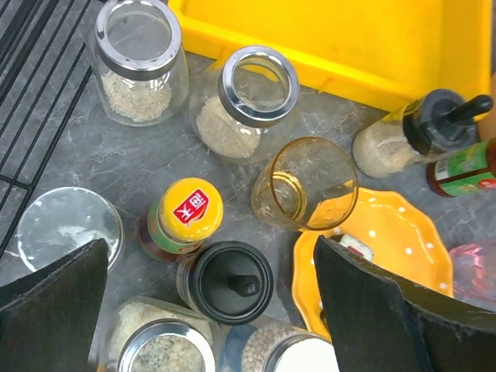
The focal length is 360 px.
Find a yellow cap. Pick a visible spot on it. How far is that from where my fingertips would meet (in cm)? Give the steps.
Where the fingertips would meet: pixel (210, 250), depth ≈ 14.9 cm
Yellow cap: pixel (191, 199), depth ≈ 18.4 cm
Forward = object depth - fingertip depth = 18.4 - 14.9 = 3.5 cm
Right of the fingertips ≈ -1.0 cm
Down from the fingertips ≈ -2.1 cm
Total distance = √(forward² + right² + down²) = √(3.5² + (-1.0)² + (-2.1)²) = 4.2 cm
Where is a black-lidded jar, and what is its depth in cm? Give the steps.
Position in the image: (224, 275)
Edges: (224, 241), (224, 323)
Size in the image = 323 - 241 = 82 px
Actual size ≈ 5.8 cm
Depth = focal length · actual size / size in the image = 360 · 5.8 / 82 = 25.5 cm
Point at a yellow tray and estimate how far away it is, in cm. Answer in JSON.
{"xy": [385, 223], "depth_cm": 41.3}
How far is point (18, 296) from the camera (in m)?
0.087
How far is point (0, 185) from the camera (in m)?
0.339
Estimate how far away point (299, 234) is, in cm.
39.8
